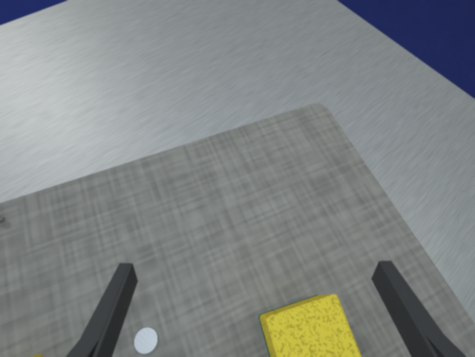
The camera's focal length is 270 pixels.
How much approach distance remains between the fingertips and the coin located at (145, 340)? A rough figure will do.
5cm.

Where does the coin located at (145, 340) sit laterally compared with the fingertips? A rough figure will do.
8cm to the left.

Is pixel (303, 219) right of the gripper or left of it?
Right.

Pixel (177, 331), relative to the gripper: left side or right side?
Left.

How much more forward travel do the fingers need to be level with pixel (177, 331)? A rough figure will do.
5cm.

